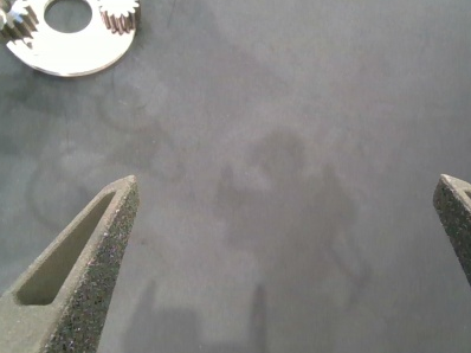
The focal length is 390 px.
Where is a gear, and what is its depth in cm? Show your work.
Position in the image: (113, 17)
Edge pixels: (101, 13), (139, 13)
Size in the image = 139 - 101 = 38 px
Physical size ~ 3.7 cm
Distance = focal length * physical size / size in the image = 390 * 3.7 / 38 = 38.0 cm
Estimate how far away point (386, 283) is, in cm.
40.9
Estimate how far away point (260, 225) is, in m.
0.40
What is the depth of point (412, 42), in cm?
47.9
